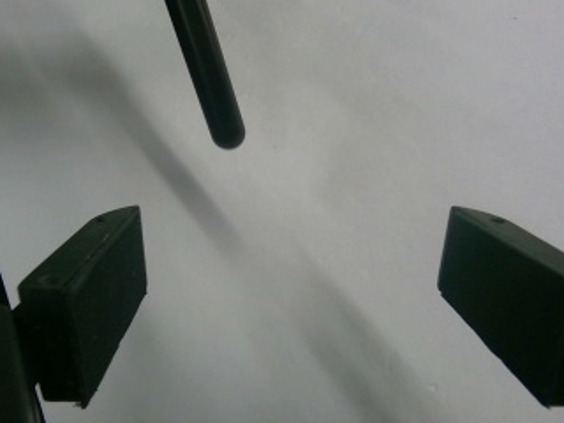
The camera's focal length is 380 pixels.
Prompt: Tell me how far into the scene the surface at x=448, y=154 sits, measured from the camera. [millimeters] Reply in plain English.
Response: The depth of the surface at x=448, y=154 is 186 mm.

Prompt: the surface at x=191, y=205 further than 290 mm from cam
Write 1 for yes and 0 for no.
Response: 0

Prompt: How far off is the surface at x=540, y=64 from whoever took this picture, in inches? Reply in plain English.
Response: From where the picture was taken, the surface at x=540, y=64 is about 8.2 in away.

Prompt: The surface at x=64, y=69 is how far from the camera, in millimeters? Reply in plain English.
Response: The camera sees the surface at x=64, y=69 at a depth of 240 mm.

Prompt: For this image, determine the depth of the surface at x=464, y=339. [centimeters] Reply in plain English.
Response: The camera is separated from the surface at x=464, y=339 by 14.7 cm.

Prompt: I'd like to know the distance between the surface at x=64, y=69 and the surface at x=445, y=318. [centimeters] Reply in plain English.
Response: distance from the surface at x=64, y=69 to the surface at x=445, y=318 is roughly 26.0 cm

